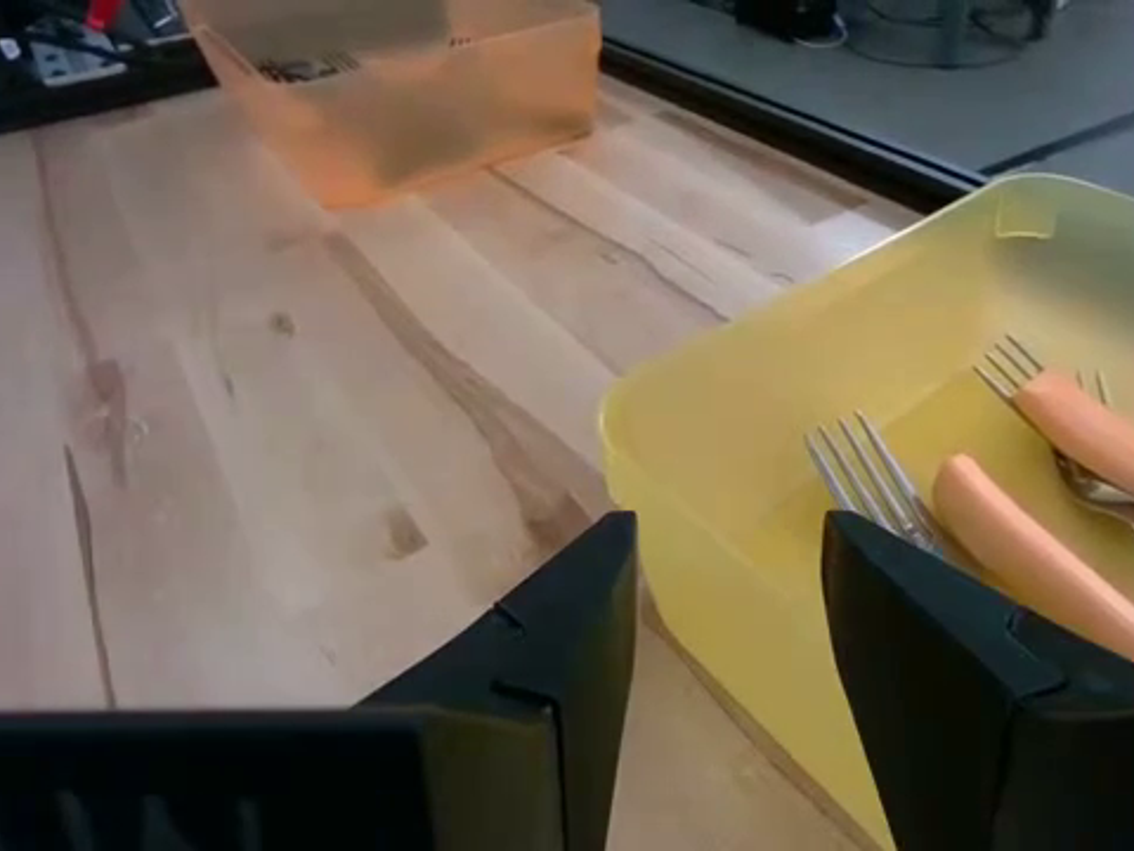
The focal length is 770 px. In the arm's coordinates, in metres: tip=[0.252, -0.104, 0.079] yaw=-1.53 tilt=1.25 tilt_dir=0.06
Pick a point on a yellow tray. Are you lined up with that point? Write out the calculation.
Yellow tray: pixel (702, 426)
Where the gripper would land if lowered straight down: (750, 832)
Offset right in the image ≈ -0.007 m
Offset up in the image ≈ 0.080 m
Image right, in the arm's axes = (cos(yaw), sin(yaw)) = (cos(-1.53), sin(-1.53)) = (0.041, -0.999)
Image up, in the arm's axes = (-sin(yaw), cos(yaw)) = (0.999, 0.041)
Move = offset right × image right + offset up × image up = -0.007 × (0.041, -0.999) + 0.080 × (0.999, 0.041) = (0.080, 0.010) m
Goal = tip + move = (0.252, -0.104) + (0.080, 0.010) = (0.332, -0.094) m
Distance to move = √(0.080² + 0.010²) = 0.081 m
Lined up (within 0.02 m)? 0.081 ≥ 0.02, so no
